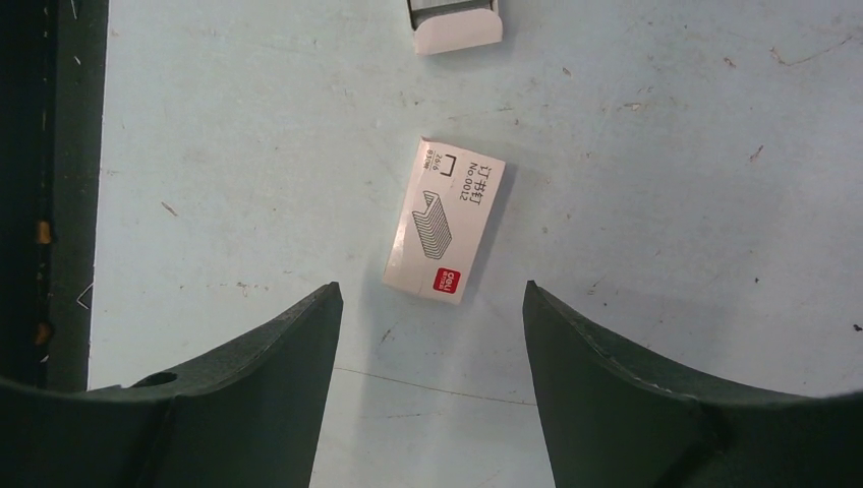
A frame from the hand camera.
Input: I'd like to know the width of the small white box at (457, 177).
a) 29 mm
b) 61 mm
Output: a)
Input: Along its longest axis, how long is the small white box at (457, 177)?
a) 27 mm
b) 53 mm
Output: b)
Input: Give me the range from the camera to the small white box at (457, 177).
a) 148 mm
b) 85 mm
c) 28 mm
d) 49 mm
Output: a)
